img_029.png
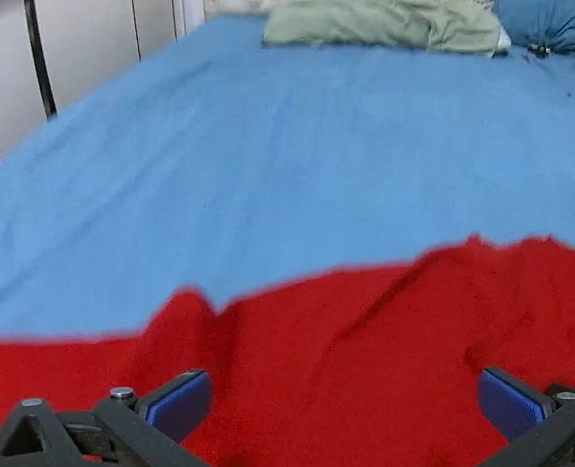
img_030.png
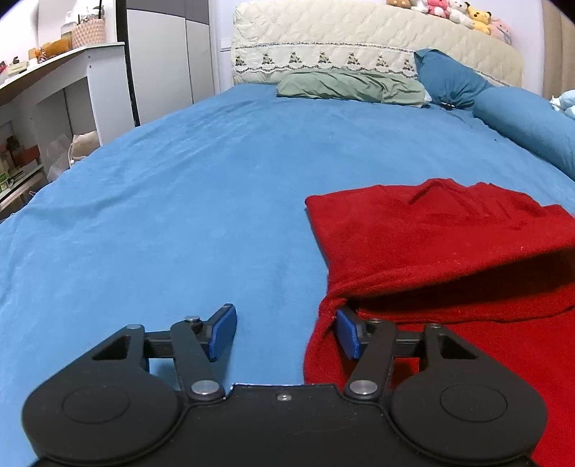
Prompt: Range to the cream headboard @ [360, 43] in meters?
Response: 1.049 m.

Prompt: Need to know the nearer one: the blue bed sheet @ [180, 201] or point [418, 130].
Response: The blue bed sheet @ [180, 201].

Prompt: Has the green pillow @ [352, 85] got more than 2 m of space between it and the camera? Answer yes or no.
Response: No.

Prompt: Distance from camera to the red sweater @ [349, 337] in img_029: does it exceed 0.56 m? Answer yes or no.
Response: No.

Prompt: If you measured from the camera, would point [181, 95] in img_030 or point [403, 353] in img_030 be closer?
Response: Point [403, 353] in img_030.

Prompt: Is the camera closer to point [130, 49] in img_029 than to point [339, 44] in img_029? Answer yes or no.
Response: No.

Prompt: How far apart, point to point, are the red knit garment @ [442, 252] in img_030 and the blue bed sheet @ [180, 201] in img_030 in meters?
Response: 0.249 m.

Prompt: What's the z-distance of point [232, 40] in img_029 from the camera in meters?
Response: 1.012 m.

